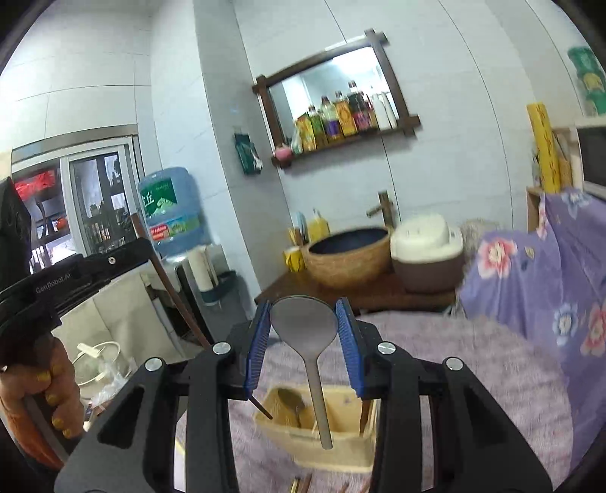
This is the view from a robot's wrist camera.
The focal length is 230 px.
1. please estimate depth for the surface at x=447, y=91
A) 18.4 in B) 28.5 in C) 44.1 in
B
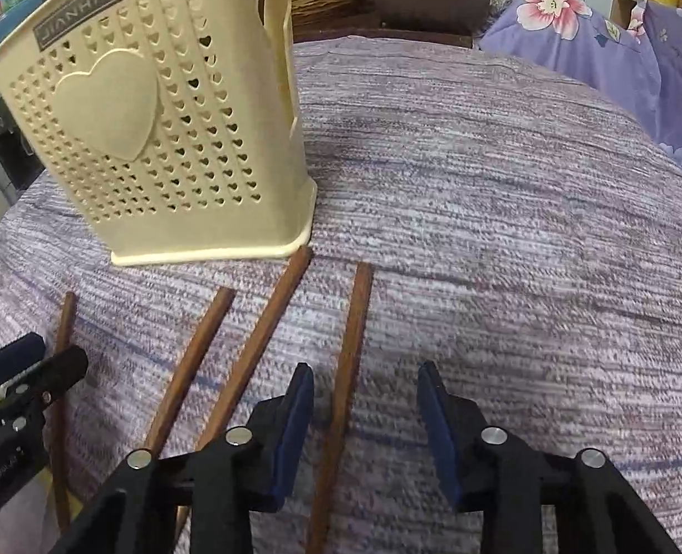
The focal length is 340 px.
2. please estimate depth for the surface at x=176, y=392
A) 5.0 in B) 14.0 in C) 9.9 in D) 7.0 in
A
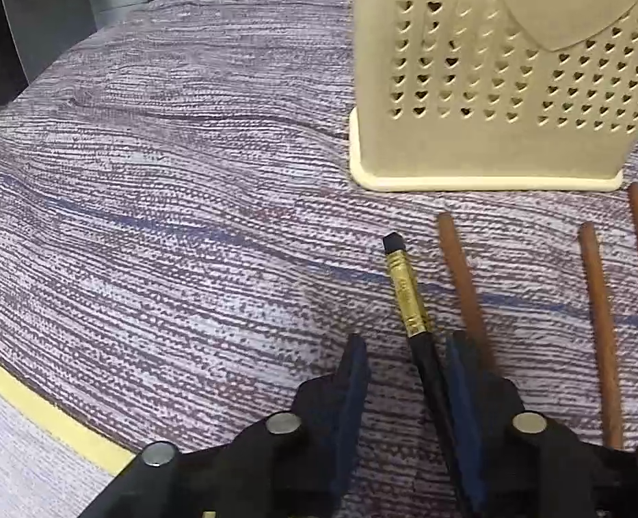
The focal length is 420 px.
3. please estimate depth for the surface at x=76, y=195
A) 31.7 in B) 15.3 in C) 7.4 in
C
